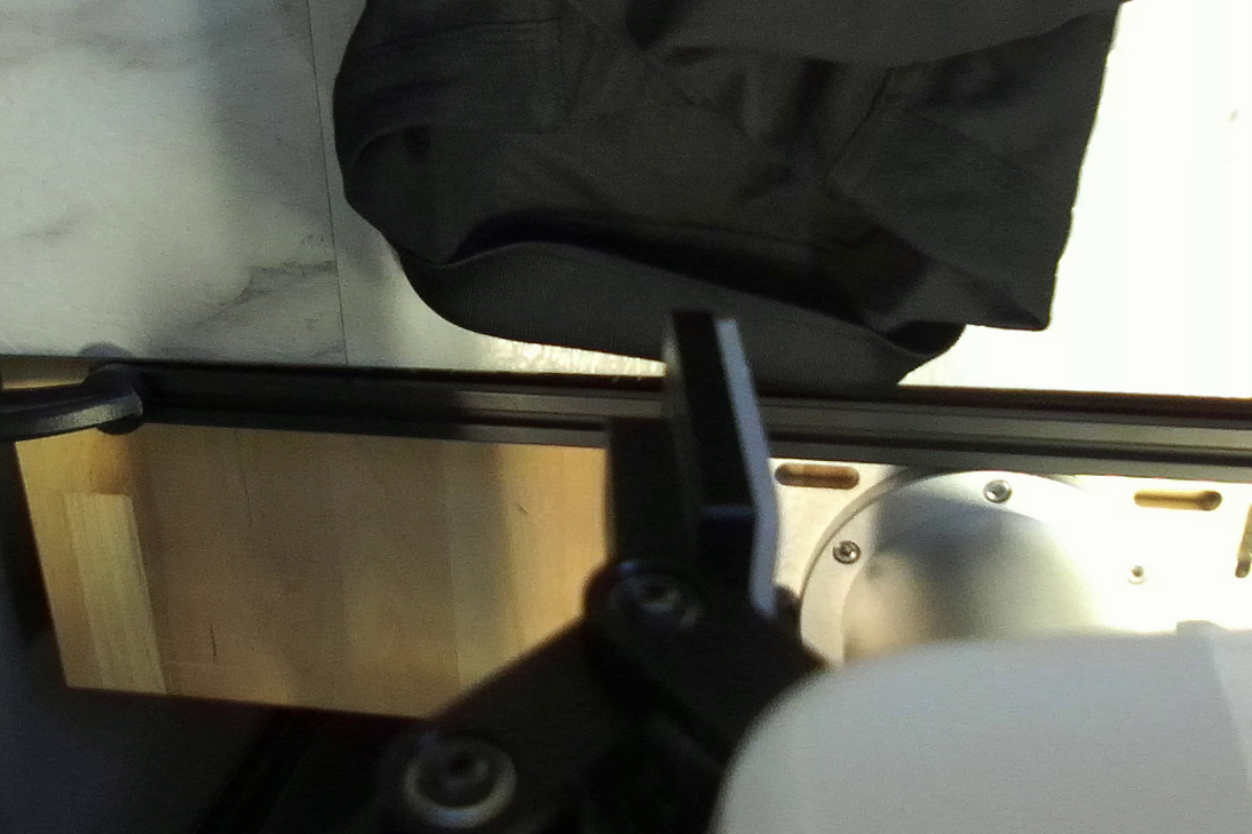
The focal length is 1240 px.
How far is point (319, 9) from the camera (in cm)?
40.9
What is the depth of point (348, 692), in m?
0.522
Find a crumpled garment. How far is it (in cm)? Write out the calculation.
Position in the image: (765, 18)
Endpoints: (346, 56), (1106, 56)
Apparent size = 1106 - 346 = 760 px
True size: about 21.5 cm
Depth = focal length * true size / apparent size = 1240 * 21.5 / 760 = 35.1 cm
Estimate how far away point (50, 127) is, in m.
0.442
